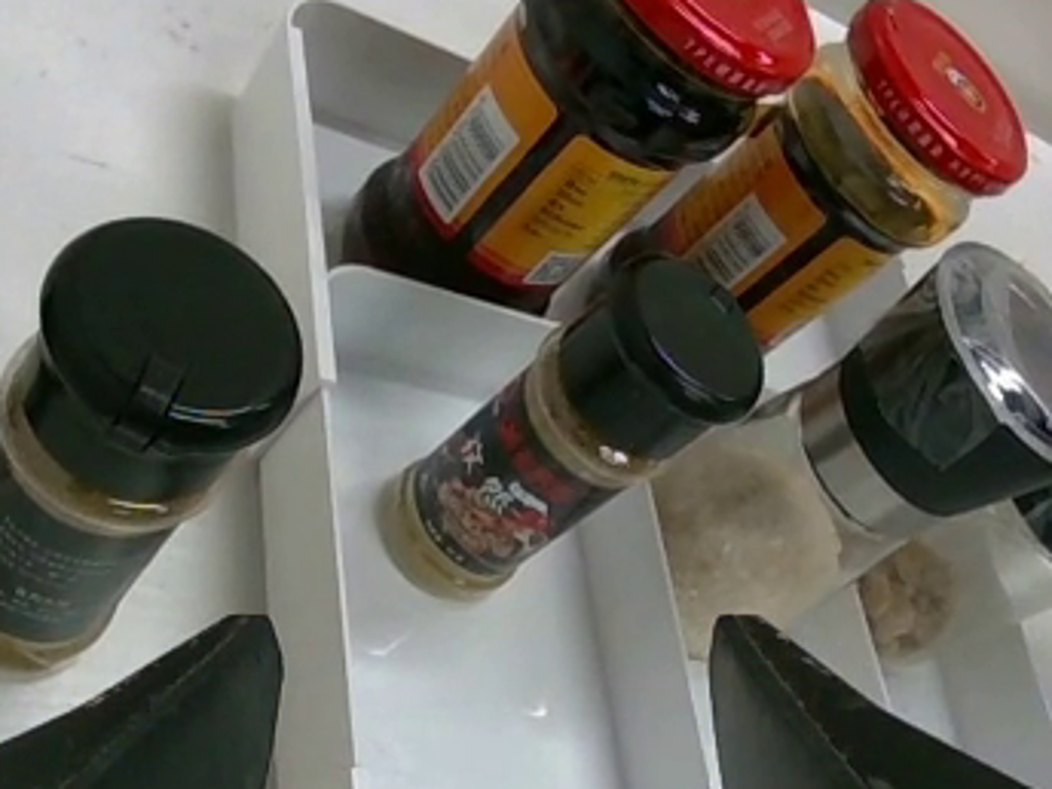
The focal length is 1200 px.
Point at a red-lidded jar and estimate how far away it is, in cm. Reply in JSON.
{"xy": [655, 25], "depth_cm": 25.8}
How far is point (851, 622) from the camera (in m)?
0.37
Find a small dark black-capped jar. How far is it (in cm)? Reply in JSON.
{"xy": [655, 368], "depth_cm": 23.9}
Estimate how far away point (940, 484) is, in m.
0.28
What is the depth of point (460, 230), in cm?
31.4
